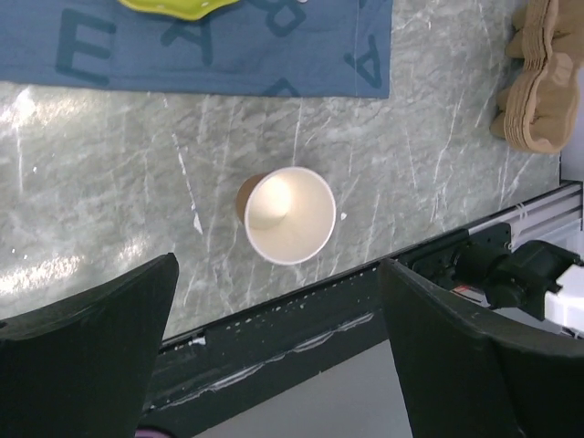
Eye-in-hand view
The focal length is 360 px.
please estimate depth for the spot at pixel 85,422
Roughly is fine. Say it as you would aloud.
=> Eighty-five millimetres.
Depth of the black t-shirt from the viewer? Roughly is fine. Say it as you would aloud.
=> Can't see any black t-shirt.
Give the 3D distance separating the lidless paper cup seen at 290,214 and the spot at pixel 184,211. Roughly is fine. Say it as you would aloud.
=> One hundred sixteen millimetres.
